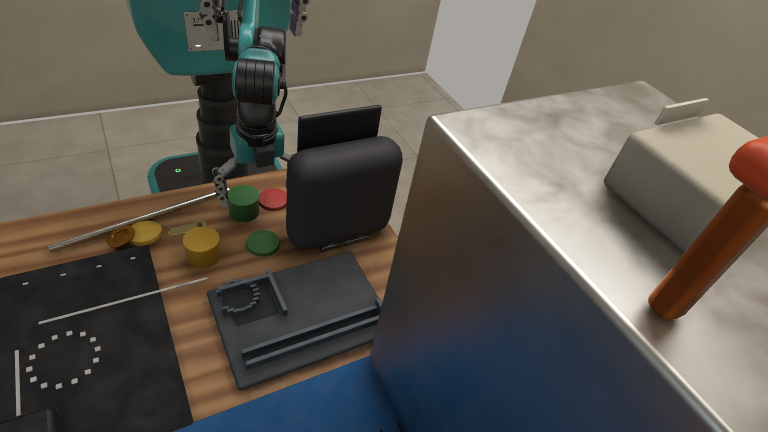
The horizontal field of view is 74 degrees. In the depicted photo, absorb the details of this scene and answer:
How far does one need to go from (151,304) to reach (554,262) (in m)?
0.704

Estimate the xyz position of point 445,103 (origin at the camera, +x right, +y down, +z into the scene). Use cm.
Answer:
(35.9, -65.7, 296.1)

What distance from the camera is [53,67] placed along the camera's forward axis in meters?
2.212

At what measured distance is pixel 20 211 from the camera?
1.915 metres

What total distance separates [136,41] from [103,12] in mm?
174

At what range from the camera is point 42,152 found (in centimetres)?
216.4

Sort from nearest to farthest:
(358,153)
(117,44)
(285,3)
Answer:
(358,153), (285,3), (117,44)

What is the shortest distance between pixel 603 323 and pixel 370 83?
2.775m

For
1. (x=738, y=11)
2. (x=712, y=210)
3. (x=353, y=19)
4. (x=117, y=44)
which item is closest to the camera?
(x=712, y=210)

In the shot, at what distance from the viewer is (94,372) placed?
759 millimetres

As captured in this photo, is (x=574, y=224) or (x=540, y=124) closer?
(x=574, y=224)

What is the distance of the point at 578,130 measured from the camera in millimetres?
544

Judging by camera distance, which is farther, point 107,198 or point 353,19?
point 353,19

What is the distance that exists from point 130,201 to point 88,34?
1579 millimetres

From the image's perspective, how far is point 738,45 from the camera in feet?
4.935

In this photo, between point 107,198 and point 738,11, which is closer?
point 738,11

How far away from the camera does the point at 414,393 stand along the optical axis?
0.710 metres

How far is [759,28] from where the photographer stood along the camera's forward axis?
56.97 inches

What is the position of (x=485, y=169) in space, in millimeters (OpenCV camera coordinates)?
(94, -43, 468)

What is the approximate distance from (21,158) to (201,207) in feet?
5.187

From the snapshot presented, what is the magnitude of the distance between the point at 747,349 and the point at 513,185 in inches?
8.28

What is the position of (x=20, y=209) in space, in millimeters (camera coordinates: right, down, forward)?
(-1378, -25, 1922)

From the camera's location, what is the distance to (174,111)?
2.514 metres
